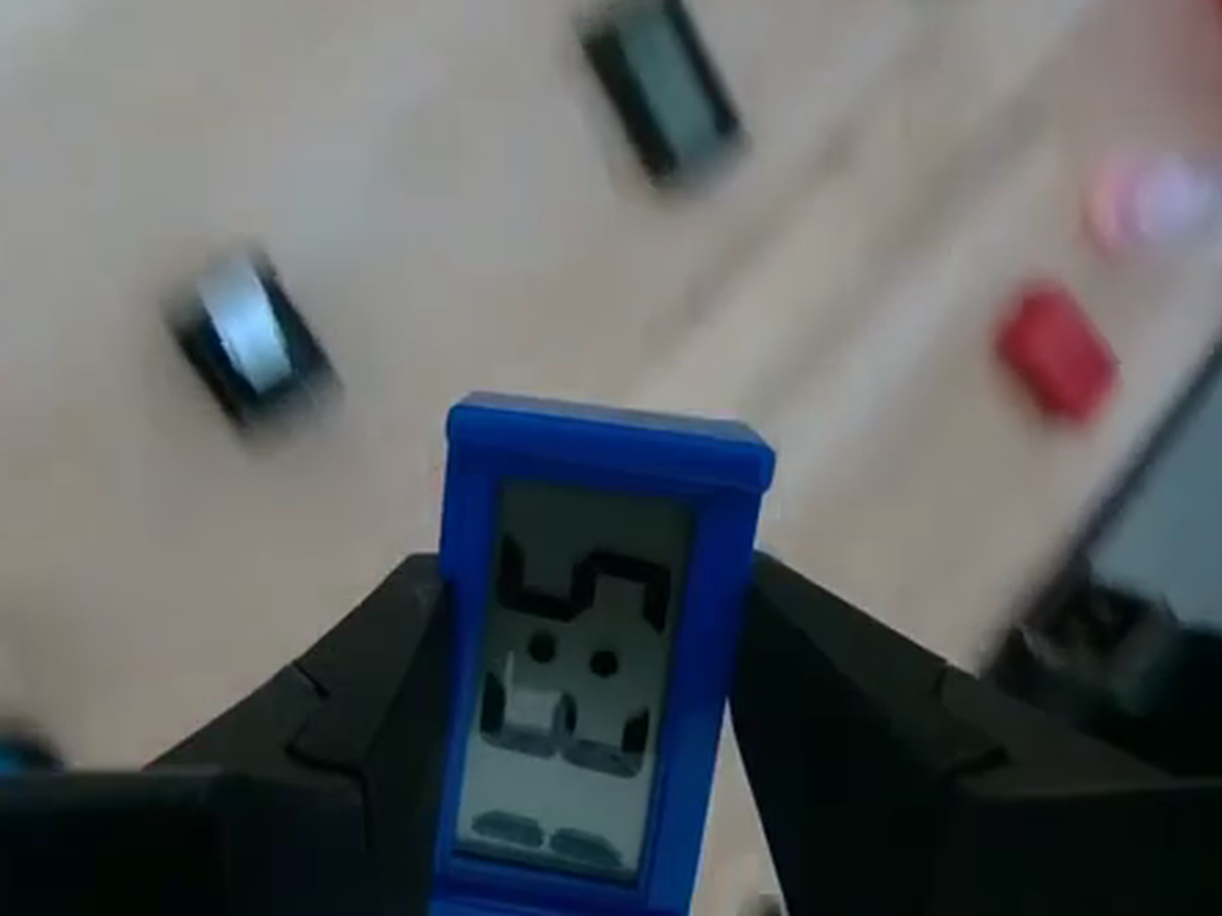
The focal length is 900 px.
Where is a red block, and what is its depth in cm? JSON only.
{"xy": [1055, 351], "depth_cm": 37.6}
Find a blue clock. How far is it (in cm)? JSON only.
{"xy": [599, 498], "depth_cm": 9.3}
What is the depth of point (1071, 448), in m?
0.411
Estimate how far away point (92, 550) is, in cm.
24.9
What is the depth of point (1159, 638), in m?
0.369
